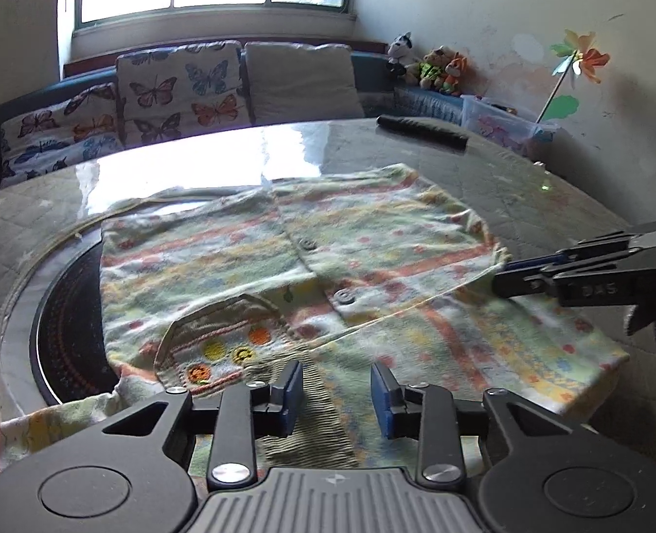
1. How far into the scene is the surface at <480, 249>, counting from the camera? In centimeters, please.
29.5 centimeters
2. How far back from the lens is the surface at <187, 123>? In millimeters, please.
1479 millimeters
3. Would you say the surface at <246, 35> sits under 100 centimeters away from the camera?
no
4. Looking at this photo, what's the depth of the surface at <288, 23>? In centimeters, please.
222.5 centimeters
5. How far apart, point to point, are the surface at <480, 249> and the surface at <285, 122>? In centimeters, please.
162.2 centimeters
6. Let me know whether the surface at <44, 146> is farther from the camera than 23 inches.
yes
